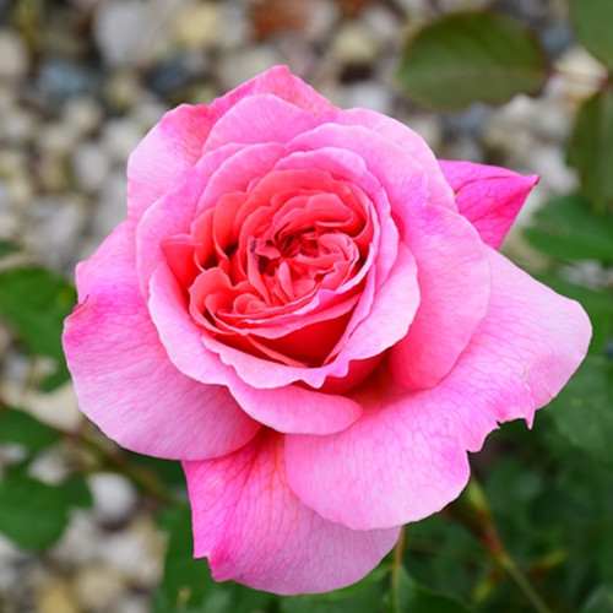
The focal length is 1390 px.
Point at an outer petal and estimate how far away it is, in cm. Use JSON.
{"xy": [445, 413], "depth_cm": 23.5}
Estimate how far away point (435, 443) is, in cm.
23.3
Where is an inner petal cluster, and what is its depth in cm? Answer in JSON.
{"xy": [280, 265], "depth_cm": 24.9}
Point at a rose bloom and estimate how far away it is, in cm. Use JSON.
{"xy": [310, 329], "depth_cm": 24.2}
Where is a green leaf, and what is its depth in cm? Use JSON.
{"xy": [471, 61], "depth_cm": 36.8}
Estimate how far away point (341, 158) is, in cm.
24.2
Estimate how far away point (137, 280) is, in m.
0.25
